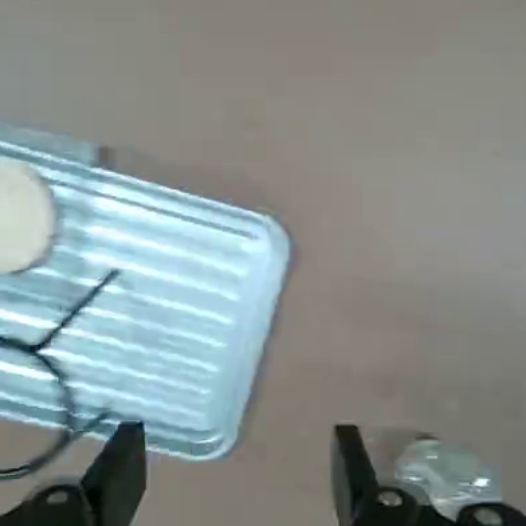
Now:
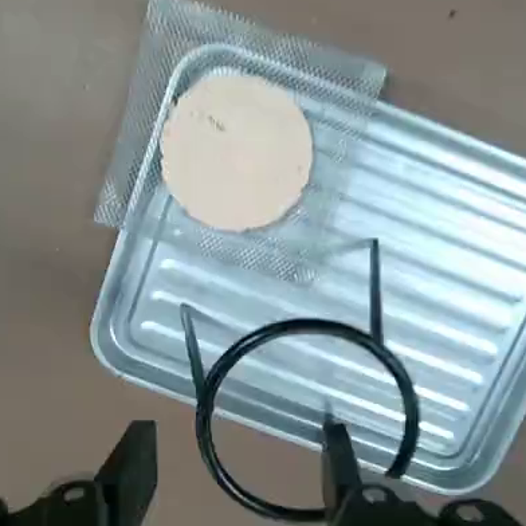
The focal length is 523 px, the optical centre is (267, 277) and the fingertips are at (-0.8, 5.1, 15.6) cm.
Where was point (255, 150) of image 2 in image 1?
[8, 212]
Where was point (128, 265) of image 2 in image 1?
out of view
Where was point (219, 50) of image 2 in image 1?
out of view
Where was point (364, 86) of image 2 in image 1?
[81, 158]
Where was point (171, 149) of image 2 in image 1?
out of view
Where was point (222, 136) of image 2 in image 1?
out of view
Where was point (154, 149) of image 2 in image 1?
out of view
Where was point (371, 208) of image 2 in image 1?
[111, 246]
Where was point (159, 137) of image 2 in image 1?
out of view
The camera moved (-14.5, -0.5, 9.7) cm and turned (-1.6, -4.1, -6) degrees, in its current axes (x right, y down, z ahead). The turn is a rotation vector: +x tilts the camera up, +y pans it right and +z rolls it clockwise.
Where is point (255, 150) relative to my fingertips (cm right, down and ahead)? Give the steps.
Same point in image 1: (8, 212)
Lens distortion: small
Without the rotation = (8, 212) rotated by (1.6, 4.1, 6) degrees = (61, 175)
Disparity in x = 61 - 255 = -194 px
Pixels from centre = 61 - 267 = -206 px
Depth = (focal length · move right - pixels from centre · move ahead) / disparity = (523 · (-14.5) - (-206) · 9.7) / (-194) = (-7583.5 - (-1998.2)) / (-194) = -5585.3 / (-194) = 28.8 cm
Right of the camera = (x - centre x) · depth / focal length = (255 - 267) · 28.8 / 523 = -0.7 cm
Down from the camera = (y - centre y) · depth / focal length = (150 - 277) · 28.8 / 523 = -7.0 cm
Offset = (right, down, depth) - fingertips = (-0.7, -7.0, 28.8) - (-0.8, 5.1, 15.6) = (0.1, -12.1, 13.2) cm
Would the fingertips close on that exact spot? no
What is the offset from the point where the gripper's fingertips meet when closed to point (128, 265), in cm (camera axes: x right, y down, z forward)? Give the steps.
Same point in image 1: out of view, so can't triangulate
Estimated depth ≈ 30.1 cm
Right of the camera = (x - centre x) · depth / focal length = (128 - 267) · 30.1 / 523 = -8.0 cm
Down from the camera = (y - centre y) · depth / focal length = (265 - 277) · 30.1 / 523 = -0.7 cm
Offset = (right, down, depth) - fingertips = (-8.0, -0.7, 30.1) - (-0.8, 5.1, 15.6) = (-7.2, -5.8, 14.5) cm
Would the fingertips close on that exact spot? no
